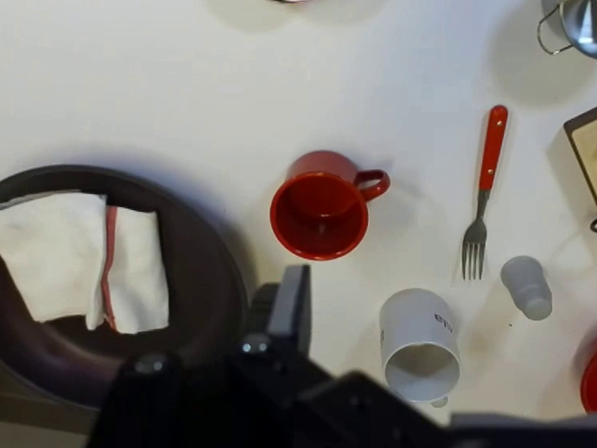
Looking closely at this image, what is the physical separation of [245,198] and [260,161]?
46 millimetres

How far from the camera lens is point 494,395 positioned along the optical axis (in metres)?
0.717

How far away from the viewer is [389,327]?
634mm

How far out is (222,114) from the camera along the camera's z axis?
590 millimetres

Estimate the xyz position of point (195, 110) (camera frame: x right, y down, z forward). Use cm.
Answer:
(-10.1, -11.3, 59.2)

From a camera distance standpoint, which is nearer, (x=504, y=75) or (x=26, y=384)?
(x=504, y=75)

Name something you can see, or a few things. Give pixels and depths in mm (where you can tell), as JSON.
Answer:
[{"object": "red cup", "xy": [319, 212], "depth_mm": 623}, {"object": "fork", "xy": [485, 173], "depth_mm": 576}, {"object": "grey shaker", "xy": [525, 286], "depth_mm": 596}, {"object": "black pan", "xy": [198, 285], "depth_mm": 681}, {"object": "white mug", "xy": [420, 344]}]

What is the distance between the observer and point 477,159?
58.0 centimetres

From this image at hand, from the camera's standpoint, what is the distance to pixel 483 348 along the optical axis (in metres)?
0.687

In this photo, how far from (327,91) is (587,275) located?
35.5cm

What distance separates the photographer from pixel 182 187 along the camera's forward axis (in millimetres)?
632

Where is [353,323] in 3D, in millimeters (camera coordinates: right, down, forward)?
(65, 118, 688)

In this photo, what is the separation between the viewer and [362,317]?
0.683 m

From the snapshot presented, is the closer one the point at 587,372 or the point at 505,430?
the point at 505,430

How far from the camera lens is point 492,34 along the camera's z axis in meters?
0.527

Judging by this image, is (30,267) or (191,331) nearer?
(30,267)

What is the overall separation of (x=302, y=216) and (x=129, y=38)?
238mm

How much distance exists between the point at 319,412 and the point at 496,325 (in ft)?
2.071
